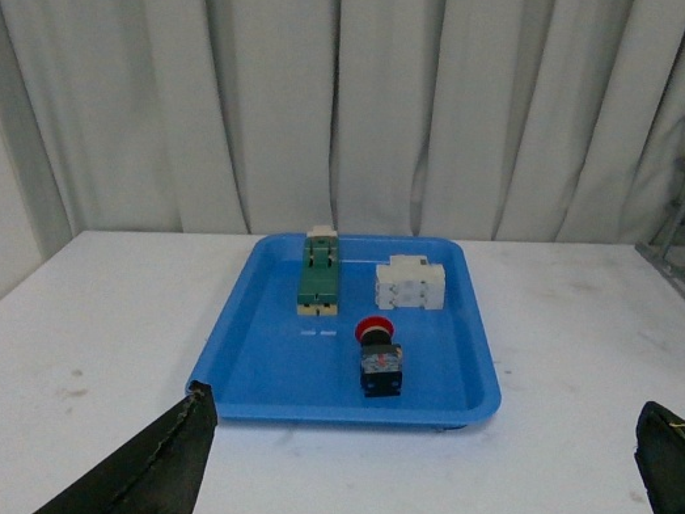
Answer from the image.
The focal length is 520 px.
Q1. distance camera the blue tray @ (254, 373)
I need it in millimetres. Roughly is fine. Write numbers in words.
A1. Four hundred ninety-eight millimetres

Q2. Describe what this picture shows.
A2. A blue tray holding a few electrical-looking components sits on a worn white table in front of a pale grey curtain, with dark gripper fingers at the lower edges.

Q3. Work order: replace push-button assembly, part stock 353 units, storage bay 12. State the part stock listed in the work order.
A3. The part stock listed is 353 units.

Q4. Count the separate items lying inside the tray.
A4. Three items

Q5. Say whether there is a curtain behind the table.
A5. Yes, a pale curtain hangs behind the table.

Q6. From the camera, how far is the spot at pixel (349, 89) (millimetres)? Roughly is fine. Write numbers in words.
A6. Six hundred thirty-two millimetres

